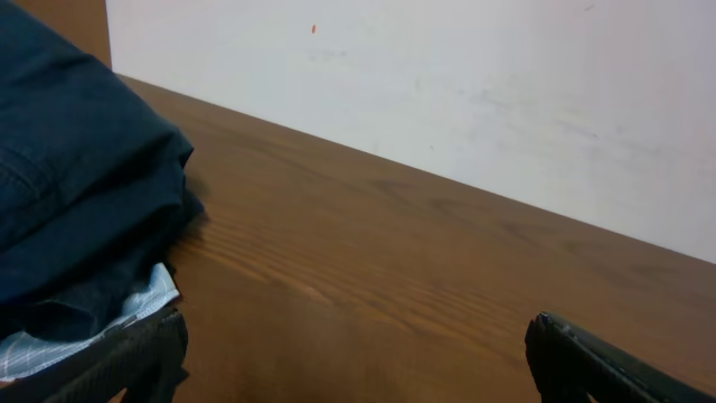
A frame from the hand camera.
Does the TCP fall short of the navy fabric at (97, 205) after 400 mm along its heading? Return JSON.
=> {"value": false}
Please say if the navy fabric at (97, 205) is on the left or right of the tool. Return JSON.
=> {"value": "left"}
